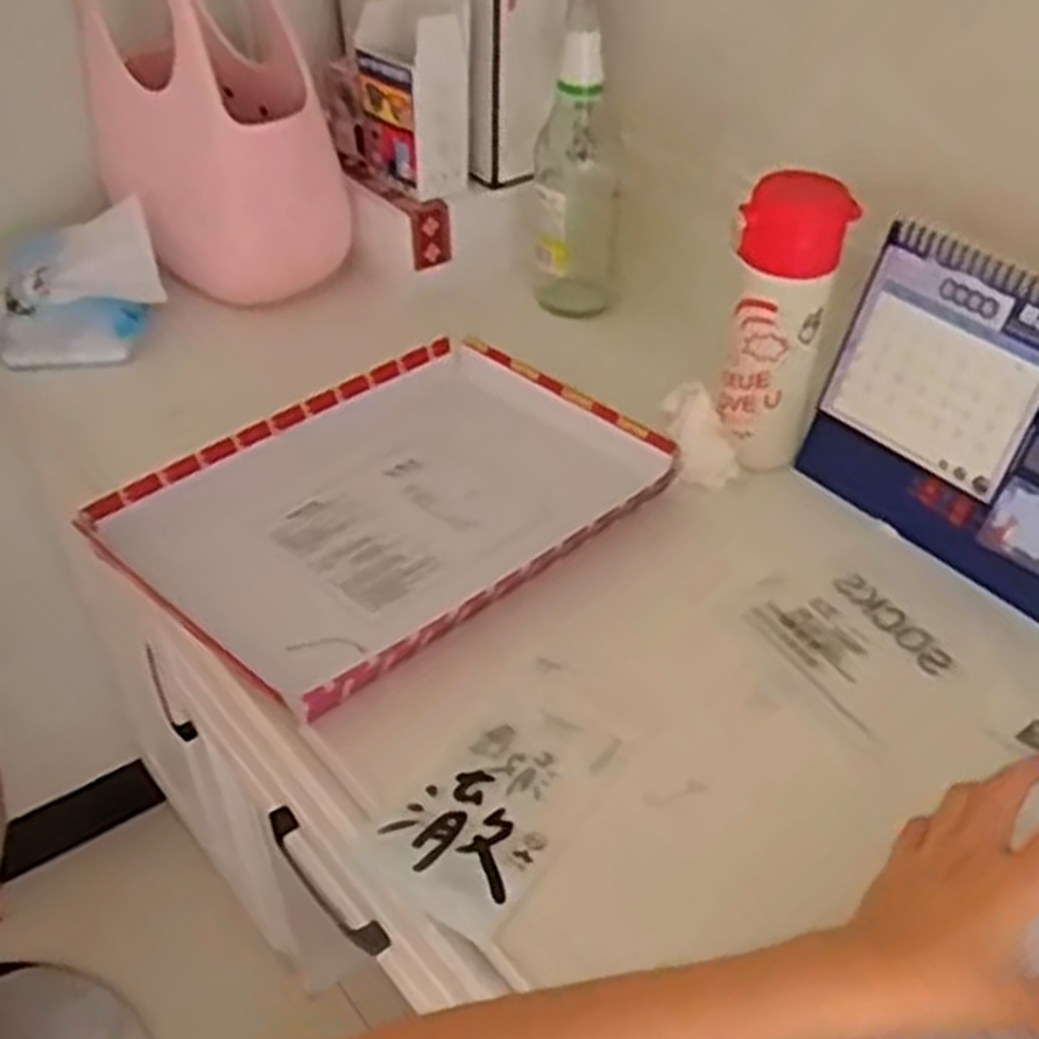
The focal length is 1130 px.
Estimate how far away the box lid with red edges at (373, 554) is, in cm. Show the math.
Opposite edges: (78, 527), (673, 447)
Actual size ≈ 41.2 cm
Size in the image = sqrt((673 - 78)^2 + (527 - 447)^2) = 600 px
Depth = focal length * actual size / size in the image = 1130 * 41.2 / 600 = 77.6 cm
